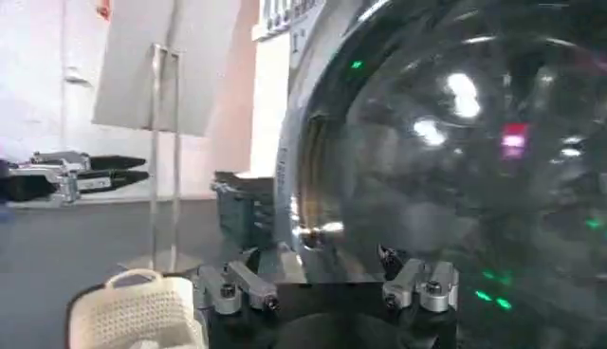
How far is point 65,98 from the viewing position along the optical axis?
9.723 ft

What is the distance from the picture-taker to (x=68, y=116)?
9.789 ft

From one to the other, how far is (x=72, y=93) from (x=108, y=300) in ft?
9.928

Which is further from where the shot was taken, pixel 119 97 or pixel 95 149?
pixel 95 149

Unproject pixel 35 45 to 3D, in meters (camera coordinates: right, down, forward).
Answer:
(-2.431, -1.203, 2.784)

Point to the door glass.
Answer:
(455, 142)

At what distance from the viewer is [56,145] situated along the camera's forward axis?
9.628 ft

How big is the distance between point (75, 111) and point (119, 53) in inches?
86.73

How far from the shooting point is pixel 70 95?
2.983 metres

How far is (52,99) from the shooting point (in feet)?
9.525

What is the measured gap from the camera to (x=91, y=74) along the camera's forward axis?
3078mm

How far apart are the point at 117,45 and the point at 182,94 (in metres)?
0.378

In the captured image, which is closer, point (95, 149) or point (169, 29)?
point (169, 29)

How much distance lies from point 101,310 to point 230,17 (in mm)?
1538

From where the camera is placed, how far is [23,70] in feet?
9.019

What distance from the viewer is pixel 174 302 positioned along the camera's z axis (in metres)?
0.877

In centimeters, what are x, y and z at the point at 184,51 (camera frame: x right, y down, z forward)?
(-62.7, -65.7, 159.2)
